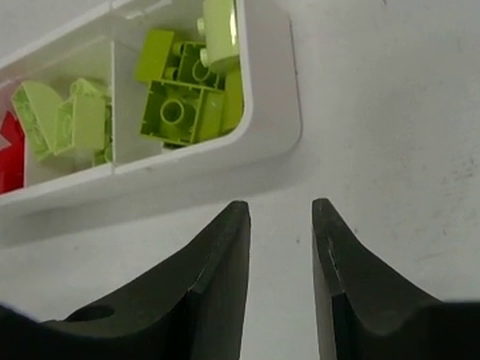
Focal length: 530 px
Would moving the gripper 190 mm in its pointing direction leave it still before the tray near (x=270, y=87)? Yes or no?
No
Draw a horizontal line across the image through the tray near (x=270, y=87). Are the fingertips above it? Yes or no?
No
